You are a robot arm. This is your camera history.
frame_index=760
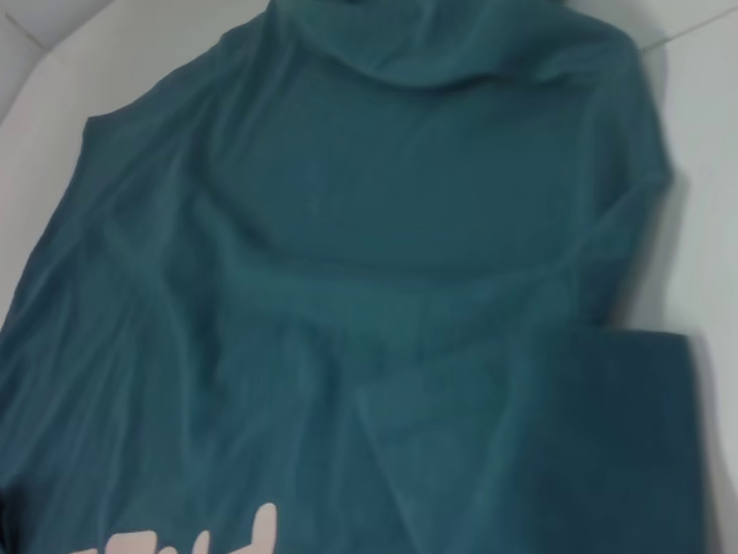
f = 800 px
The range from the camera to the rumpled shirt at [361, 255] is 0.38 meters.
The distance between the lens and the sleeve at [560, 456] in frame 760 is 0.24 meters.
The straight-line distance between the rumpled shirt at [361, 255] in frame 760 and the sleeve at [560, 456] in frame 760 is 0.16 meters.
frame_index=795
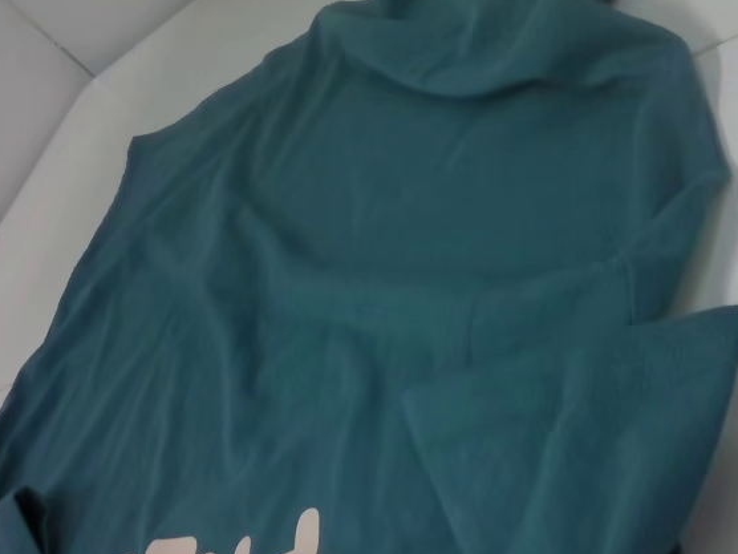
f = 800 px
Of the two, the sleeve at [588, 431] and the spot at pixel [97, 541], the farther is the spot at pixel [97, 541].
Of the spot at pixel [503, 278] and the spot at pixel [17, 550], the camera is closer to the spot at pixel [503, 278].
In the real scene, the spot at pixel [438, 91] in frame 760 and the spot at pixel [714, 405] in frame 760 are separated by 0.24 meters, point to point.
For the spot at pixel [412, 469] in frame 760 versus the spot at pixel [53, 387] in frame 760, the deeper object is the spot at pixel [53, 387] in frame 760.
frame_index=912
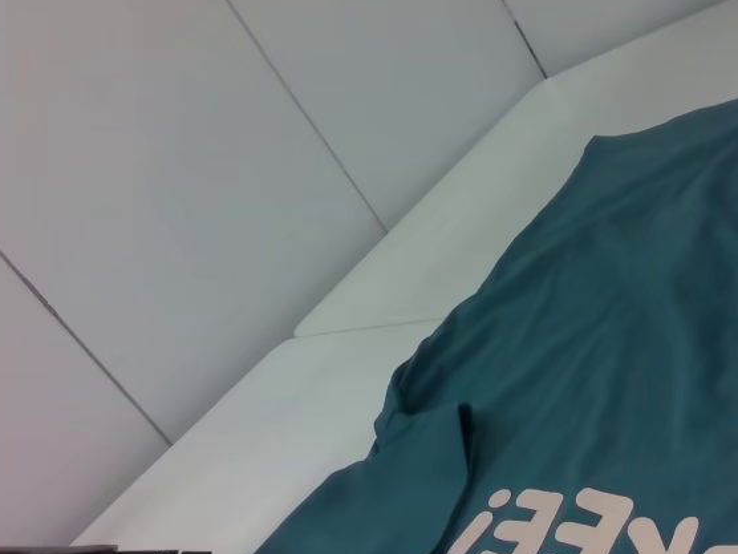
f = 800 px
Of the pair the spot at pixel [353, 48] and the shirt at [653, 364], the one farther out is the spot at pixel [353, 48].
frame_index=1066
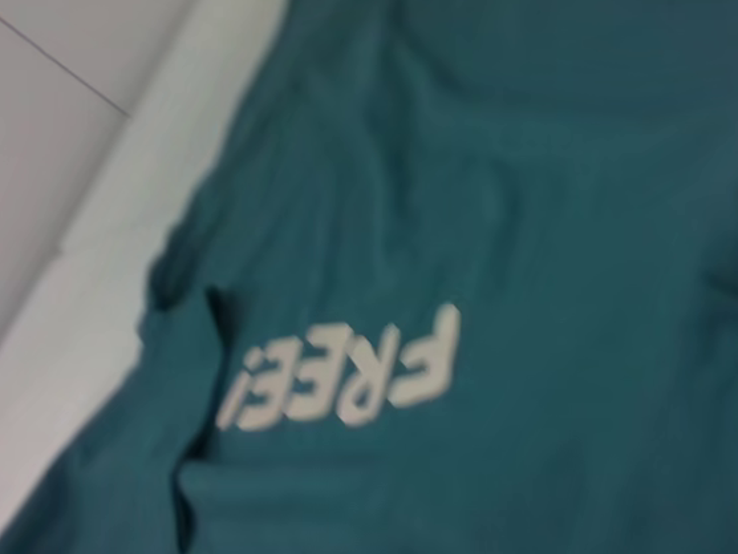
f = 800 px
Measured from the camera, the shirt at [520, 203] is 0.37 meters away.
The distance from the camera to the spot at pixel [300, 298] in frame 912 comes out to 1.00 meters.
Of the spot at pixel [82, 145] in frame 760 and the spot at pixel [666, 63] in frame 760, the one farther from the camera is the spot at pixel [82, 145] in frame 760.
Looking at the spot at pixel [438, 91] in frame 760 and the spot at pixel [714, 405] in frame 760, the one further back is the spot at pixel [438, 91] in frame 760.
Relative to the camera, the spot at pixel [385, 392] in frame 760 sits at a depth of 0.32 meters.
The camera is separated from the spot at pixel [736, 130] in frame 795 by 0.29 meters.
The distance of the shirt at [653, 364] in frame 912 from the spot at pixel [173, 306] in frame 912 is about 0.60 meters.
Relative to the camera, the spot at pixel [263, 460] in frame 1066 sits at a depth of 0.41 meters.
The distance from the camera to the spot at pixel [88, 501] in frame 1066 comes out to 0.49 meters.
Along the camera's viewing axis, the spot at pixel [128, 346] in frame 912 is 0.89 meters out.
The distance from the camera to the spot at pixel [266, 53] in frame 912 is 0.97 meters.
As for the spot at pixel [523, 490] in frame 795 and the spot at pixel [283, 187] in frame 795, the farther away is the spot at pixel [283, 187] in frame 795.
